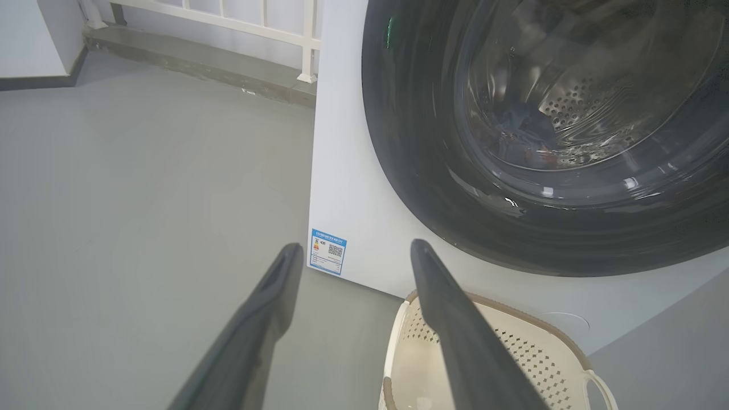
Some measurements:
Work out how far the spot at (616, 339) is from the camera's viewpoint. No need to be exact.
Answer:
45cm
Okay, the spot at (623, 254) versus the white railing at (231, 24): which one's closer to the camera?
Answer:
the spot at (623, 254)
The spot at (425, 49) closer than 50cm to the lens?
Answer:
yes
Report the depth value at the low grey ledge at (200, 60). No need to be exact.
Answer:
103cm
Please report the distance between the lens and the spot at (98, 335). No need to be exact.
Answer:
41cm
